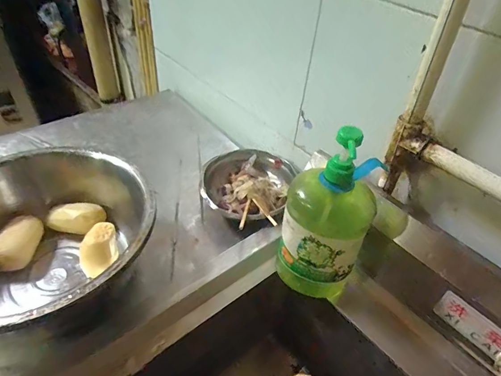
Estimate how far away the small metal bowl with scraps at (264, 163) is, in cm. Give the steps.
Edges: (214, 210), (285, 158)
True size ≈ 18.1 cm
Size in the image = √((285 - 214)² + (210 - 158)²) = 88 px
Focal length ≈ 350 px
Distance from the camera = focal length · true size / size in the image = 350 · 18.1 / 88 = 72.0 cm
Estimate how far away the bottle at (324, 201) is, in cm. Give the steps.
Edges: (362, 131), (294, 290)
True size ≈ 24.0 cm
Size in the image = √((362 - 294)² + (290 - 131)²) = 173 px
Distance from the camera = focal length · true size / size in the image = 350 · 24.0 / 173 = 48.6 cm
